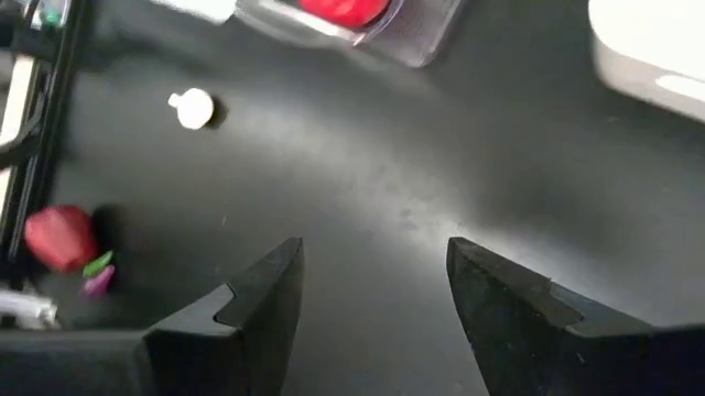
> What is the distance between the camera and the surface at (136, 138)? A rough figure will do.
About 0.44 meters.
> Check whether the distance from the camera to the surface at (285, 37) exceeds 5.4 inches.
Yes.
